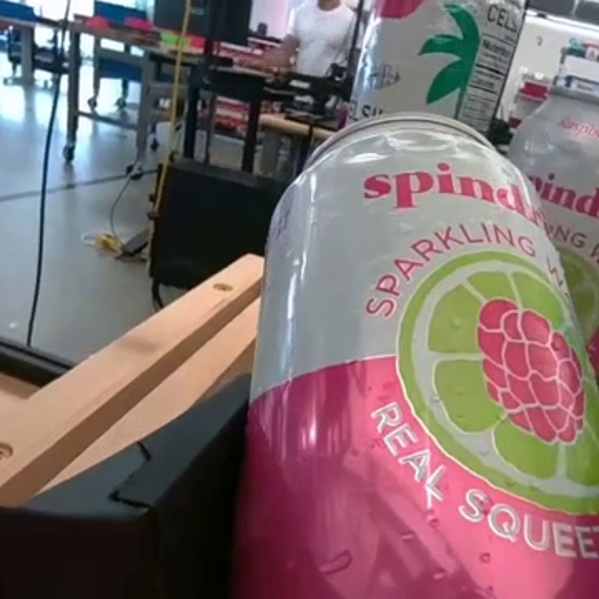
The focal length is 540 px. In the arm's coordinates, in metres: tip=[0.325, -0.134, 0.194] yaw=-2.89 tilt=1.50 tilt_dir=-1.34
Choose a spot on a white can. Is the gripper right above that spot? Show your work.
White can: at (440, 42)
Where the gripper would land: (423, 392)
Error right in the picture ≈ 0.001 m
Error up in the picture ≈ 0.120 m
Picture right, in the arm's axes = (cos(yaw), sin(yaw)) = (cos(-2.89), sin(-2.89)) = (-0.969, -0.249)
Picture up, in the arm's axes = (-sin(yaw), cos(yaw)) = (0.249, -0.969)
Move = error right × picture right + error up × picture up = 0.001 × (-0.969, -0.249) + 0.120 × (0.249, -0.969) = (0.029, -0.117) m
Goal = tip + move = (0.325, -0.134) + (0.029, -0.117) = (0.354, -0.251) m
Length of the move = √(0.029² + (-0.117)²) = 0.121 m
Lined up (within 0.02 m)? 0.121 ≥ 0.02, so no
